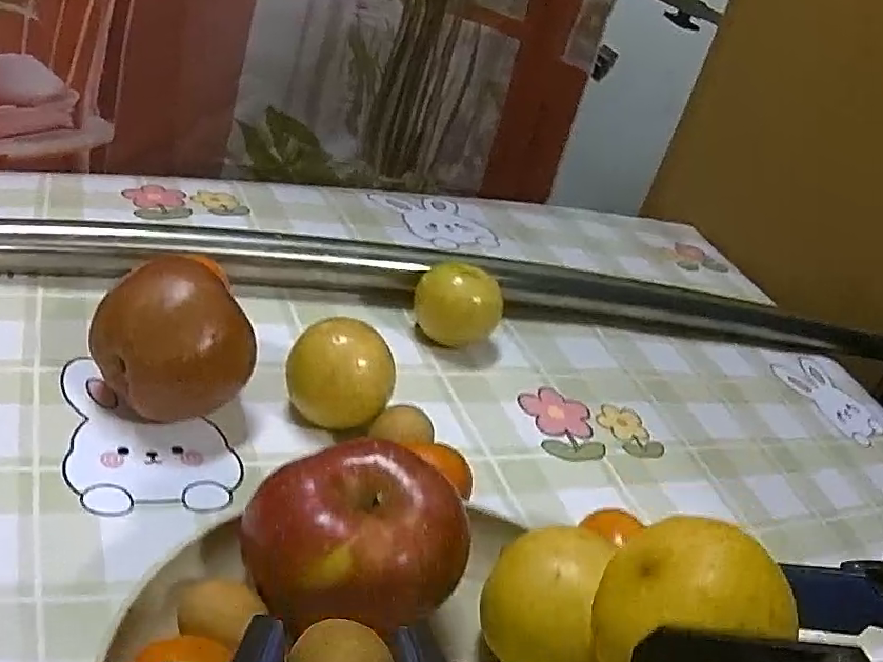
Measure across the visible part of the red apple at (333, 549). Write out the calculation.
True size ≈ 6.8 cm
Edge pixels: (254, 582), (459, 499)
Size in pixels = √((459 − 254)² + (582 − 499)²) = 221 px
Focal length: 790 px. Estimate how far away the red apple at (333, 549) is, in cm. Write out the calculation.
Depth = focal length × true size ÷ size in pixels = 790 × 6.8 ÷ 221 = 24.3 cm
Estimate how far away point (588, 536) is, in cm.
24.8
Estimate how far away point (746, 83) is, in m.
0.619
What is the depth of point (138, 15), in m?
0.594
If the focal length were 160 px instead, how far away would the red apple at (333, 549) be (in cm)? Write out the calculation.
Depth = focal length × true size ÷ size in pixels = 160 × 6.8 ÷ 221 = 4.9 cm
